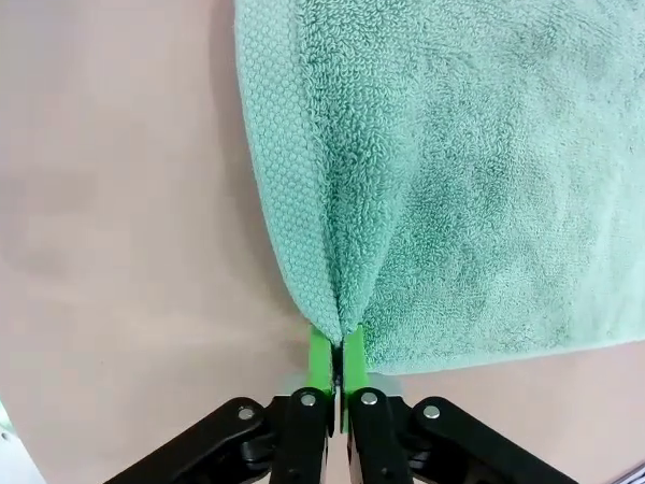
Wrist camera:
Depth ordering question: the point at [590, 305] in front of the point at [457, 134] relative to the camera?
a: Yes
b: No
b: No
Depth ordering question: the point at [435, 11] in front of the point at [455, 288] relative to the camera?
a: No
b: Yes
b: Yes
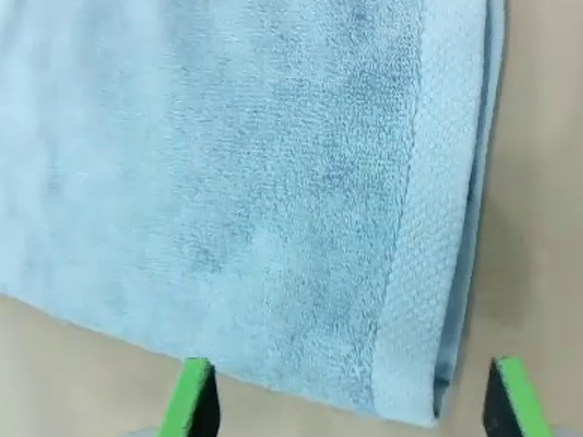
Depth ordering question: the point at [199, 204] in front of the point at [41, 161] relative to the camera?
a: No
b: Yes
b: Yes
Depth ordering question: the point at [179, 56] in front of the point at [568, 278] relative to the camera?
a: No
b: Yes
a: No
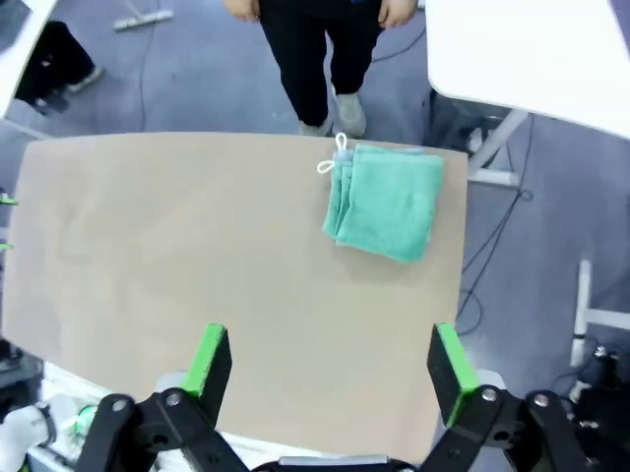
Depth ordering question: the point at [308, 269] in front of the point at [223, 103] relative to the camera?
a: Yes
b: No
a: Yes
Depth ordering question: the point at [467, 230] in front of the point at [78, 298] relative to the camera?
a: No
b: Yes
a: No
